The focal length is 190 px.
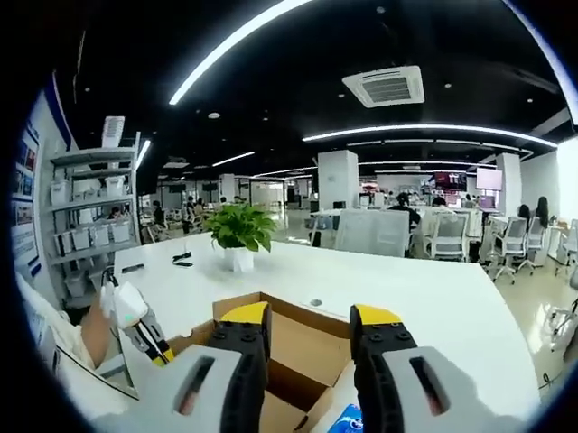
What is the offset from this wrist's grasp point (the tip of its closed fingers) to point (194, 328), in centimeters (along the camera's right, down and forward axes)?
(-24.4, 17.6, 17.6)

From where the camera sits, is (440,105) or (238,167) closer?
(440,105)

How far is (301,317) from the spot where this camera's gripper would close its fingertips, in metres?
0.33

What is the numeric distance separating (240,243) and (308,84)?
94.41 inches

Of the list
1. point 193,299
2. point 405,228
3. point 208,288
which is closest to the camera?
point 193,299

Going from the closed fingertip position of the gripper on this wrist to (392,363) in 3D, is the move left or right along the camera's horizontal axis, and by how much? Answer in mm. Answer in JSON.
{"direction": "right", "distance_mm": 20}

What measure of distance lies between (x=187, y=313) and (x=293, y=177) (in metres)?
5.01

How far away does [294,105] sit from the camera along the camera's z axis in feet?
8.96

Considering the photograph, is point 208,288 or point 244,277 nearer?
point 208,288

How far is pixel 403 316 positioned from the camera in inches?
18.09

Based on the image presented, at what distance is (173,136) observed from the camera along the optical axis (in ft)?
10.34

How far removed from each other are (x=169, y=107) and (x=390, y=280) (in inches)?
141.46

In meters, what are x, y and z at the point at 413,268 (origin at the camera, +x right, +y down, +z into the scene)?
(0.529, 0.237, 0.800)

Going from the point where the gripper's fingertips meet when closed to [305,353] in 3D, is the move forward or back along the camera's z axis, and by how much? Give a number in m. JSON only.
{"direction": "forward", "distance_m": 0.158}

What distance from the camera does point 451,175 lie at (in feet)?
8.29

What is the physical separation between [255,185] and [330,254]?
14.566ft

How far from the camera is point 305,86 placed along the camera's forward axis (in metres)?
2.18

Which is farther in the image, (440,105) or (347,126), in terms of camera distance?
(347,126)

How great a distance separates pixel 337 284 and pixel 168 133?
13.990 ft

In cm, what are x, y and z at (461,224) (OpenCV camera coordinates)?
(191.3, 5.2, 173.0)

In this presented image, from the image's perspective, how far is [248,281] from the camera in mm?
752

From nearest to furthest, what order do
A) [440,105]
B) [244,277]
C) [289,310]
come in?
1. [289,310]
2. [244,277]
3. [440,105]

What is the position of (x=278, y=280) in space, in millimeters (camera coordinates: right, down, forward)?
(-110, 257, 779)

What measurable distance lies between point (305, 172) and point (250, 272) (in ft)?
15.36

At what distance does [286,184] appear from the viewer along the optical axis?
532.9 centimetres

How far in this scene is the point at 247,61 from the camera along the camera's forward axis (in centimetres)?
157.0

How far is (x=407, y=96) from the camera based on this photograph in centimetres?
190.3
